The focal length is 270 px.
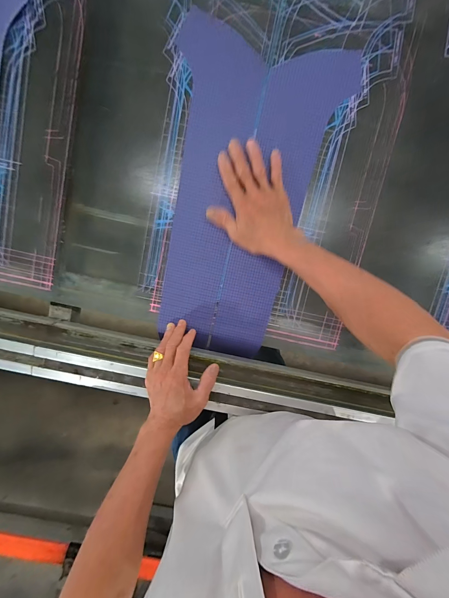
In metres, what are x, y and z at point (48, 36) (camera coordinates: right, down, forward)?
(-0.251, -0.375, 0.388)

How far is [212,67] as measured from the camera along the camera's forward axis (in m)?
0.397

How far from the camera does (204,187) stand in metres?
0.418

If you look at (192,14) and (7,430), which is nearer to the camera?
(192,14)

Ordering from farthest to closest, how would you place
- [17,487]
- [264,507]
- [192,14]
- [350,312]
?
[17,487] → [192,14] → [350,312] → [264,507]

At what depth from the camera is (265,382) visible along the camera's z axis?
0.451 metres

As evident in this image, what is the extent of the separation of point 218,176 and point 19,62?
0.322 metres

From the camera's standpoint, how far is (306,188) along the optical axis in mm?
421

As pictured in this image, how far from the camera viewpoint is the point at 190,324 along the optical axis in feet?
1.466

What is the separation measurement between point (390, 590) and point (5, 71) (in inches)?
25.87

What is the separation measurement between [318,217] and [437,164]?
0.693 feet

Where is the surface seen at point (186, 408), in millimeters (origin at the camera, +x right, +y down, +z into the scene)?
(-54, 157, 378)

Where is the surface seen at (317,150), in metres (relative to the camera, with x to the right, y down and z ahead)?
(0.142, -0.227, 0.414)

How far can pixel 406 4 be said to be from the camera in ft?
1.278

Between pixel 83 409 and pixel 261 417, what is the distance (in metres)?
1.108

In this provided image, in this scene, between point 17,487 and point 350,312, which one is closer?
point 350,312

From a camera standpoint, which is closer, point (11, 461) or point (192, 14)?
point (192, 14)

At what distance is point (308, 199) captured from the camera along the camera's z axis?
42.3 centimetres

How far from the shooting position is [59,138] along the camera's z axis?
0.404 metres

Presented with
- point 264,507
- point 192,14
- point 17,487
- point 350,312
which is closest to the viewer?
point 264,507

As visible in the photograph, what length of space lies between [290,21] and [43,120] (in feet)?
1.264

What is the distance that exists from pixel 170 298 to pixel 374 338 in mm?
299

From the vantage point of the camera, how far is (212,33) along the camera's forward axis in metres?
0.391
